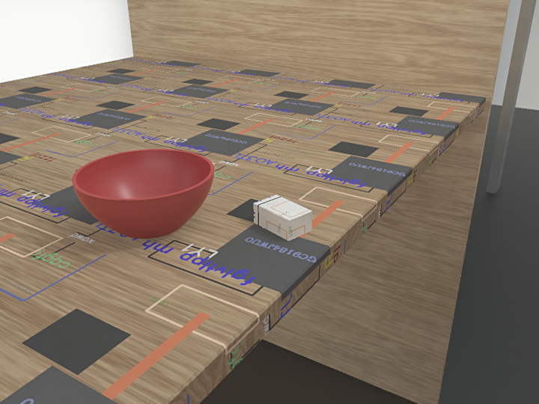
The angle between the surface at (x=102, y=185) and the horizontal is 61°.
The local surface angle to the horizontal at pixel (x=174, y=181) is 56°.
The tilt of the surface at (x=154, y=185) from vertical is 37°.
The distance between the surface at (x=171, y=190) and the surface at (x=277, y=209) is 0.139 m.
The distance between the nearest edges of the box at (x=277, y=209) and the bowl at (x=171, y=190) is 0.049 m.
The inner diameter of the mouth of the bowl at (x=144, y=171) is 0.138 m.
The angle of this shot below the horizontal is 25°.
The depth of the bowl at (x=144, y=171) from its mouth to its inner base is 0.059 m.
